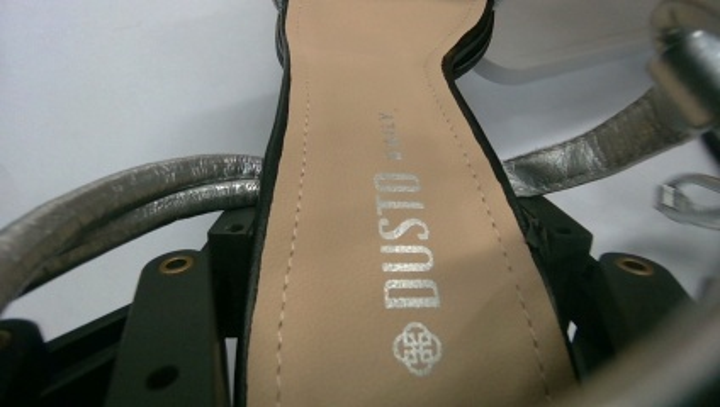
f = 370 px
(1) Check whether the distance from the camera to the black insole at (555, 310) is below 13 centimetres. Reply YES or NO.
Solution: No black insole in view, so I can't say.
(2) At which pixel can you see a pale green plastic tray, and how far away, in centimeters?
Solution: There isn't a pale green plastic tray in this view.
(3) Checking: how far is the surface at (182, 229) from my camera right now in centimeters? Round it.
Solution: 16 centimetres.
(4) Find the depth of the tan insole at (391, 211). [centimeters] Round it.
Solution: 7 centimetres.
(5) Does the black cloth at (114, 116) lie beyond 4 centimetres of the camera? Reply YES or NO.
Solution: I'd need a view that shows the black cloth, and this one doesn't.
(6) Seen from the camera, which is farther off, the surface at (595, 44) or the surface at (275, 163)?
Solution: The surface at (595, 44).
